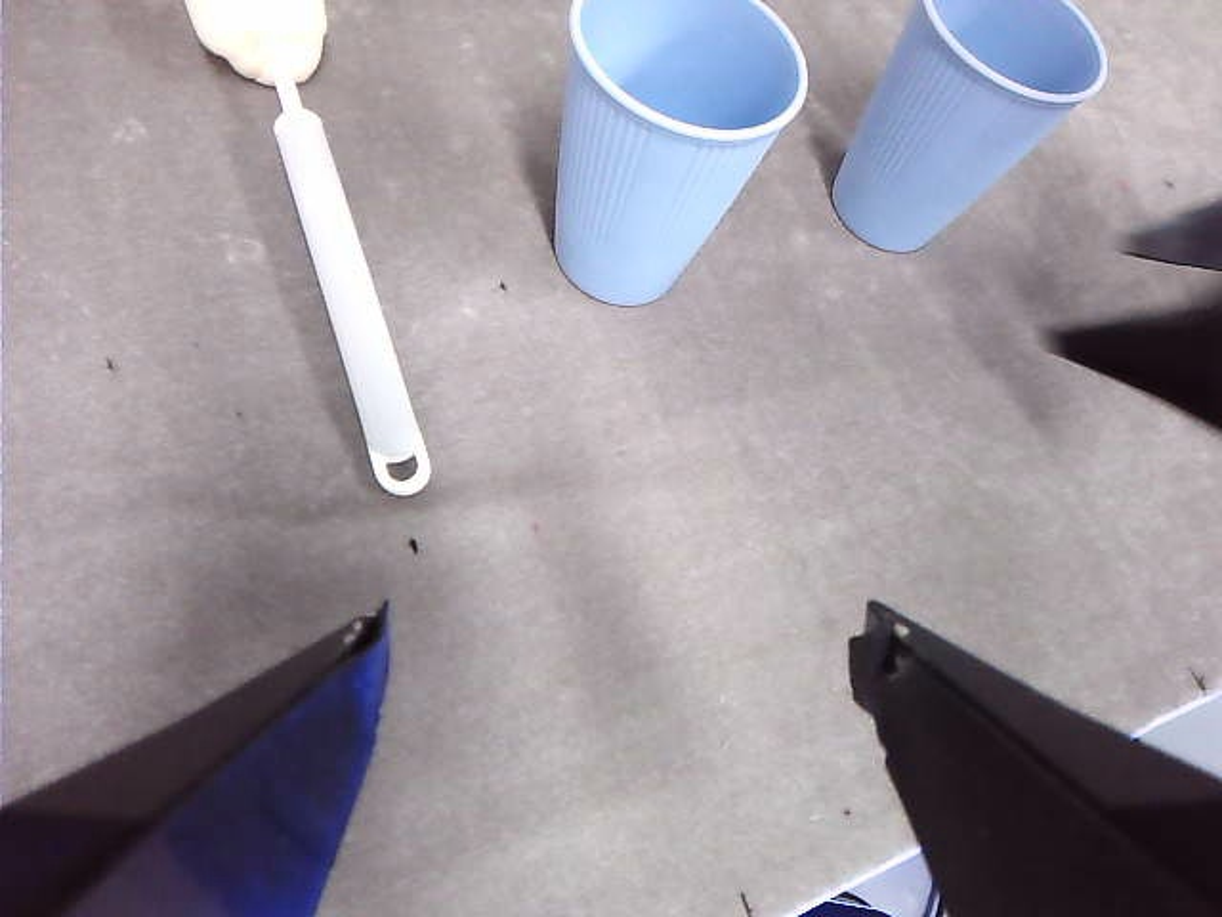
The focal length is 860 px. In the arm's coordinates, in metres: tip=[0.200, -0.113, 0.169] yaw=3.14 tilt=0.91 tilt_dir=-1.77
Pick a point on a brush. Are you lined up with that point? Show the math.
Brush: pixel (342, 285)
Where the gripper would land if lowered straight down: (502, 805)
Error right in the image ≈ -0.072 m
Error up in the image ≈ 0.172 m
Image right, in the arm's axes = (cos(yaw), sin(yaw)) = (cos(3.14), sin(3.14)) = (-1.000, 0.002)
Image up, in the arm's axes = (-sin(yaw), cos(yaw)) = (-0.002, -1.000)
Move = error right × image right + error up × image up = -0.072 × (-1.000, 0.002) + 0.172 × (-0.002, -1.000) = (0.072, -0.172) m
New position = tip + move = (0.200, -0.113) + (0.072, -0.172) = (0.272, -0.285) m
Length of the move = √(0.072² + (-0.172)²) = 0.186 m
Lined up (within 0.02 m)? 0.186 ≥ 0.02, so no
